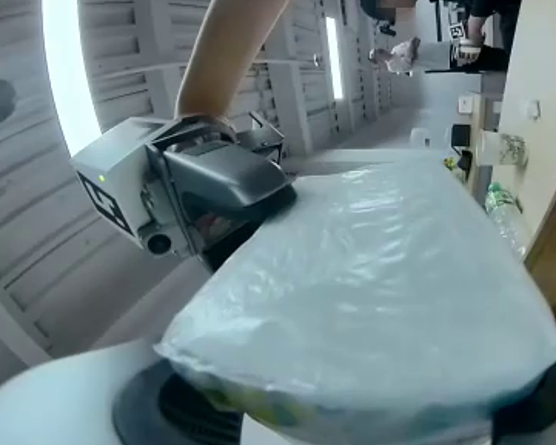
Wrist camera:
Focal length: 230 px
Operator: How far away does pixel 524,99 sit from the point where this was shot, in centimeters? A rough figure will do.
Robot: 24
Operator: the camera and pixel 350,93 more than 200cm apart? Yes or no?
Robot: Yes
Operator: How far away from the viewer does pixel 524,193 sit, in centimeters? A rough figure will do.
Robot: 26
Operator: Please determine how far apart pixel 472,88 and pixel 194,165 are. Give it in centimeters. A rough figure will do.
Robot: 502
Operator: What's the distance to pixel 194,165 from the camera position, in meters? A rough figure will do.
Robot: 0.12
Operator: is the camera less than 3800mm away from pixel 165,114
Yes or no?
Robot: Yes
